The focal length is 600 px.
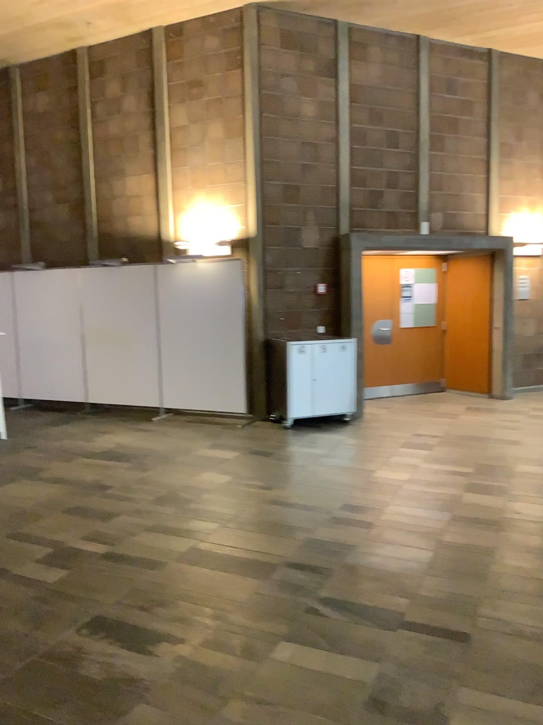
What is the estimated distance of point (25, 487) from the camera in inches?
193

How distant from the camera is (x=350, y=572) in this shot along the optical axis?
10.7 feet

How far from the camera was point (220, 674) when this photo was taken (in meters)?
2.41

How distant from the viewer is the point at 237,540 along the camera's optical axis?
3721 millimetres

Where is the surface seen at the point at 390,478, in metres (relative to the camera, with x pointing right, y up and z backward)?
(0.95, -0.95, -4.88)

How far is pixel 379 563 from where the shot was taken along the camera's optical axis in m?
3.37

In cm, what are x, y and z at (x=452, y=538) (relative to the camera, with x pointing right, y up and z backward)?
(110, -108, -368)

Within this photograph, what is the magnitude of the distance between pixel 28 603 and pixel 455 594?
213 cm

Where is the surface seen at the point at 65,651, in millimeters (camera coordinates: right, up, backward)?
(-894, -1251, -2604)

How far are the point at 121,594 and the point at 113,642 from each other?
44cm

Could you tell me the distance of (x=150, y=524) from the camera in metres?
4.03

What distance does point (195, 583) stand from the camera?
318 centimetres

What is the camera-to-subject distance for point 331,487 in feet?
15.5

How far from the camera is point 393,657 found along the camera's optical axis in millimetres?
2502

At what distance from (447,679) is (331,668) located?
450mm
